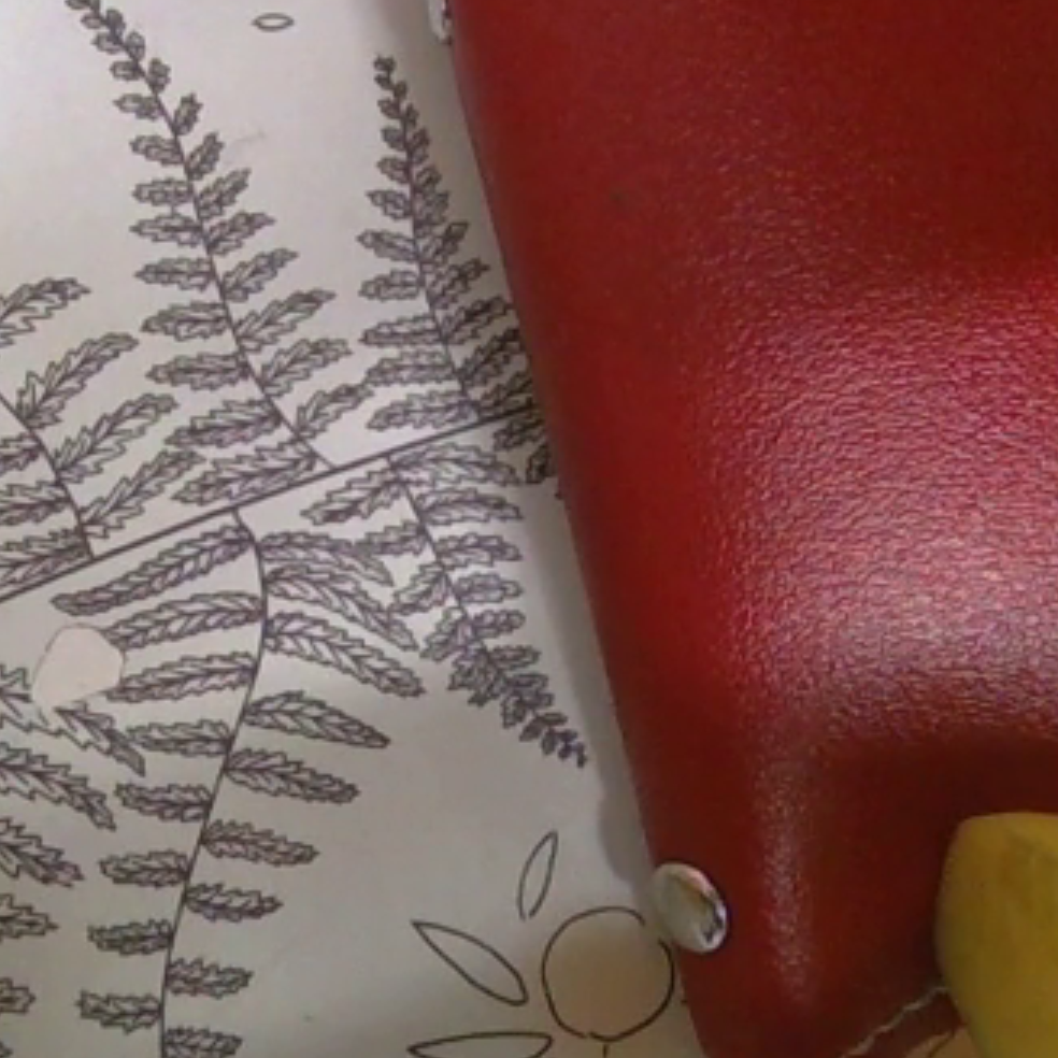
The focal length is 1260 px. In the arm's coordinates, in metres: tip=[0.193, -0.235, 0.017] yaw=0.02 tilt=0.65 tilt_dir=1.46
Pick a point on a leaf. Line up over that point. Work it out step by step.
Leaf: at (466, 956)
Spot straight below the gripper: (405, 856)
Gap right in the image ≈ 0.005 m
Gap up in the image ≈ -0.007 m
Image right, in the arm's axes = (cos(yaw), sin(yaw)) = (cos(0.02), sin(0.02)) = (1.000, 0.020)
Image up, in the arm's axes = (-sin(yaw), cos(yaw)) = (-0.020, 1.000)
Move = gap right * image right + gap up * image up = 0.005 * (1.000, 0.020) + (-0.007) * (-0.020, 1.000) = (0.005, -0.007) m
Goal = tip + move = (0.193, -0.235) + (0.005, -0.007) = (0.198, -0.242) m
Distance to move = sqrt(0.005^2 + (-0.007)^2) = 0.009 m
Lined up before moving (within 0.02 m)? 0.009 < 0.02, so yes
